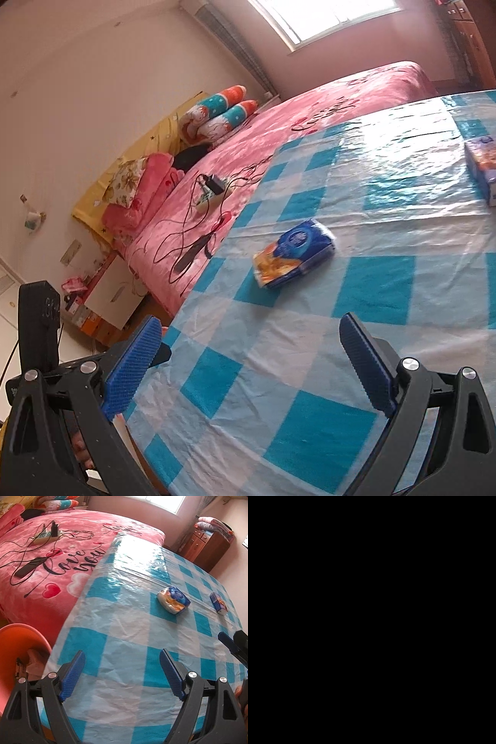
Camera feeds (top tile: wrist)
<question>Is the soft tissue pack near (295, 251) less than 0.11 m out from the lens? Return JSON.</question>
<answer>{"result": false}</answer>
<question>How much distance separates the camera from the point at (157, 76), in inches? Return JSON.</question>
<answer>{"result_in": 76.7}</answer>
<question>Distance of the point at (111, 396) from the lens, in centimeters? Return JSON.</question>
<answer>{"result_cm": 5.7}</answer>
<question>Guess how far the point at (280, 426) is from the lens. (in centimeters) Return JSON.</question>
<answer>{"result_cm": 12.0}</answer>
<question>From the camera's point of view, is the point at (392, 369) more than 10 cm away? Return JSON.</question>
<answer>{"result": false}</answer>
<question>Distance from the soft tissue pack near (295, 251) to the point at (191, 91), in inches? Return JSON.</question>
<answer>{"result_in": 108.0}</answer>
